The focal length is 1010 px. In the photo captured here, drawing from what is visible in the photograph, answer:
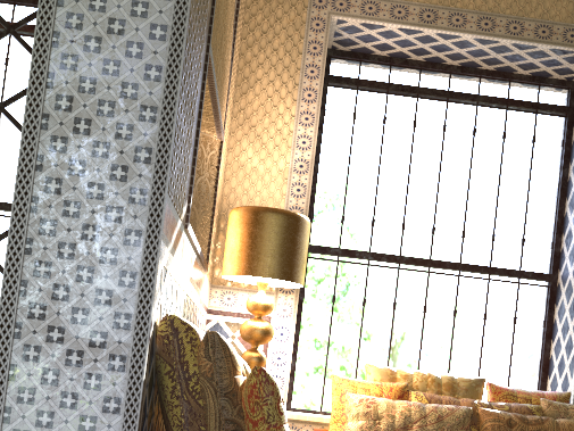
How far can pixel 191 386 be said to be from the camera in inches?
209

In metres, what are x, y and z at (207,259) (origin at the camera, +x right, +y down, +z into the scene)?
(-0.68, 0.39, 8.69)

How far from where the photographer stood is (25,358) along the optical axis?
468 centimetres

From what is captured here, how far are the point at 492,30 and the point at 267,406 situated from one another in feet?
20.4

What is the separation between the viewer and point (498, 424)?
29.2 ft

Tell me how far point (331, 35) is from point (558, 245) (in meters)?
3.31

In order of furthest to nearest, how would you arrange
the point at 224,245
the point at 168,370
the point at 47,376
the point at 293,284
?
the point at 224,245 → the point at 293,284 → the point at 168,370 → the point at 47,376

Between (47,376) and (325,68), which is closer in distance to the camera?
(47,376)

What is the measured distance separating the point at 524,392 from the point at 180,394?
17.0ft

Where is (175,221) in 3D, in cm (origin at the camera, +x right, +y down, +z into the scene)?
(-62, 4, 571)

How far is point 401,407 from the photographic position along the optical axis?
351 inches

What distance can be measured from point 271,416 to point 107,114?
1.72 meters

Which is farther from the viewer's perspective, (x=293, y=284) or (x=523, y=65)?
(x=523, y=65)

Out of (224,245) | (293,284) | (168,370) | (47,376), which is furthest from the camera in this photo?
(224,245)

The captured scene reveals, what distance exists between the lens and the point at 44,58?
490 centimetres

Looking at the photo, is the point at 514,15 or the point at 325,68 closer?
the point at 514,15

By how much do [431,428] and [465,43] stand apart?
4055 millimetres

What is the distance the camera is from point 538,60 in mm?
10745

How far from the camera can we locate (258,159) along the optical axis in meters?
9.99

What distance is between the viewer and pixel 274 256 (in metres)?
8.69

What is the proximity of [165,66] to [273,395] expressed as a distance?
1732 mm

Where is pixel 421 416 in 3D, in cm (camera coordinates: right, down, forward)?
(120, 180, 886)

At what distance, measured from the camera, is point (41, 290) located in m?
4.74
